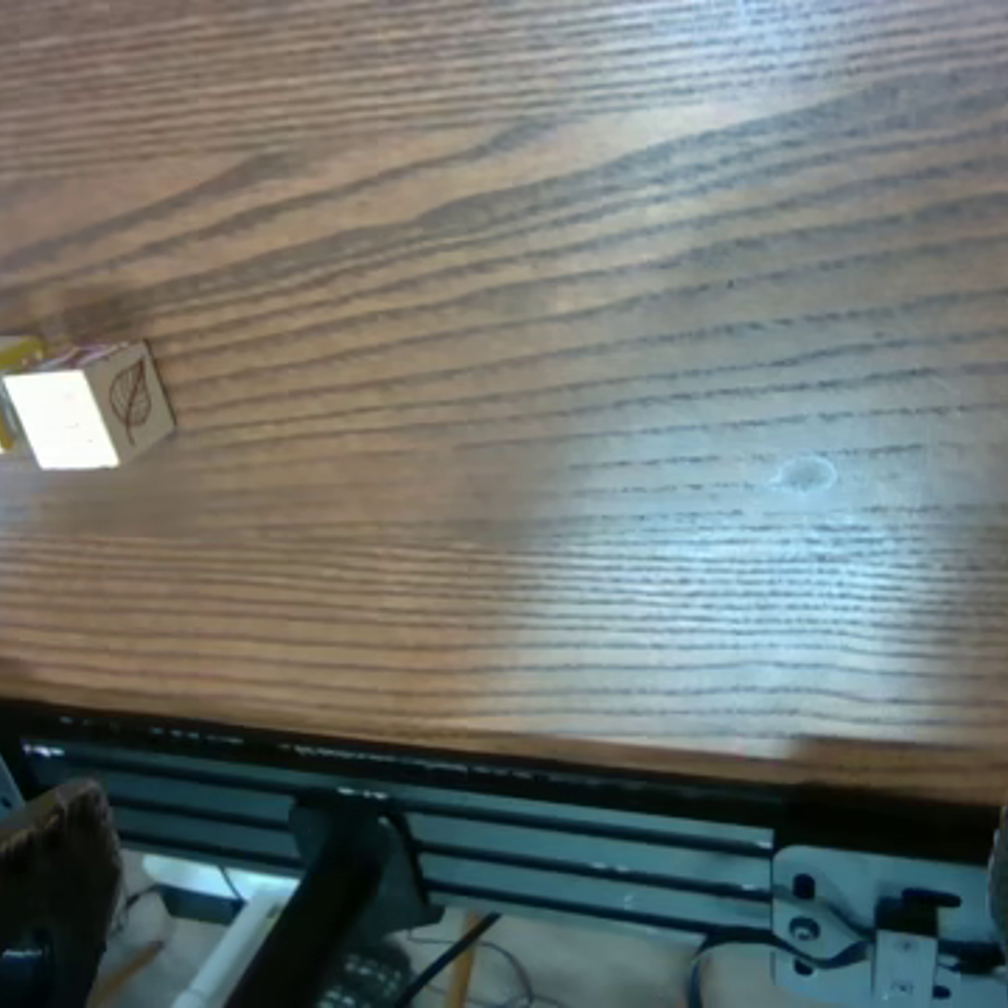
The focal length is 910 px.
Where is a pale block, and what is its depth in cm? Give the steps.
Pixel: (93, 410)
Opposite edges: (27, 434), (157, 382)
Span in the image = √((157 − 27)² + (434 − 382)²) = 140 px
Real span ≈ 4.0 cm
Distance = focal length × real span ÷ span in the image = 910 × 4.0 ÷ 140 = 26.0 cm
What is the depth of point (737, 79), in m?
0.202
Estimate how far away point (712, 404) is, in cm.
23.9
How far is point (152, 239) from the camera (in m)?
0.264
